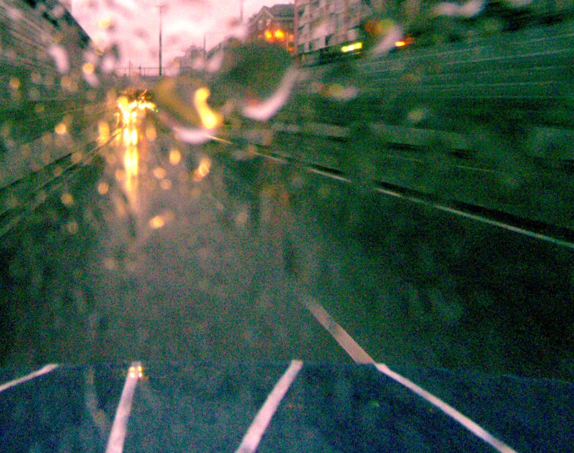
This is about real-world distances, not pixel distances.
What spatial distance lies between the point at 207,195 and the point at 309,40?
7190 cm

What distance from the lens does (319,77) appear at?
1515 inches

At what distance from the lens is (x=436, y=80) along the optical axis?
2495 cm

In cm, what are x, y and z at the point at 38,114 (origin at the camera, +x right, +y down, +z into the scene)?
(-667, -286, 1155)

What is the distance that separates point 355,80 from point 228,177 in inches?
868

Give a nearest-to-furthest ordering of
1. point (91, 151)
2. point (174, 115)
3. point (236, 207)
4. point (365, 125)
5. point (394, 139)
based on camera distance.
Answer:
point (236, 207)
point (91, 151)
point (394, 139)
point (365, 125)
point (174, 115)

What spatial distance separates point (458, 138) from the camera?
23911 millimetres

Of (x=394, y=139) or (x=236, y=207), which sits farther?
(x=394, y=139)

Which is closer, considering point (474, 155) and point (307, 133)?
point (474, 155)

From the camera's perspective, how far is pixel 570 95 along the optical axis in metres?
18.5

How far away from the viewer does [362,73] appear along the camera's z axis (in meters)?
31.8

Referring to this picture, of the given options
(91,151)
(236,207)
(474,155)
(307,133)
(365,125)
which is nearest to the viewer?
(236,207)

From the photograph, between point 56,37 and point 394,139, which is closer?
point 56,37

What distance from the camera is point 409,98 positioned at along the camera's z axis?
89.4ft

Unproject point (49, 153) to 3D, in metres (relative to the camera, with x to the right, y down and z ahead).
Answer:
(-6.99, -1.97, 12.92)

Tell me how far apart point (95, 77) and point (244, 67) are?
964 cm

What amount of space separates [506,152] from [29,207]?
1847 cm

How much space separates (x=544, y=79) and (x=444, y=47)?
584cm

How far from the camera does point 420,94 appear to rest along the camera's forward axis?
85.6 feet

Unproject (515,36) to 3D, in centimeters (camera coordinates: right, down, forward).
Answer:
(815, -720, 2018)

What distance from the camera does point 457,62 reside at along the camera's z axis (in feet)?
76.6

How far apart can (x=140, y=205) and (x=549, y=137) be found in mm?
15736

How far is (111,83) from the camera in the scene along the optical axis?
40.0 meters
